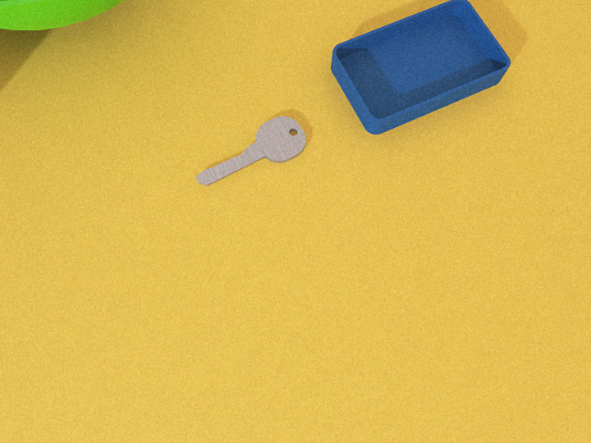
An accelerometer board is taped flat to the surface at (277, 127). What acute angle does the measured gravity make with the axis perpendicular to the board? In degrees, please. 0°
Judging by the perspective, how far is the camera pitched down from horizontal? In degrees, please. 70°
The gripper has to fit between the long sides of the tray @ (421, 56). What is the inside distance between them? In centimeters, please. 4.4cm
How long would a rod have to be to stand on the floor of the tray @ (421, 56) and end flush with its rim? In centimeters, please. 1.1cm
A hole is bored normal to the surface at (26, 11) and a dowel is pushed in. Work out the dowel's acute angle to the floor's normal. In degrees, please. 77°
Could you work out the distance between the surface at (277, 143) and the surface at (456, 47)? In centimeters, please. 10.7cm
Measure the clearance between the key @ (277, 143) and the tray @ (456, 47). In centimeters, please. 2.8cm
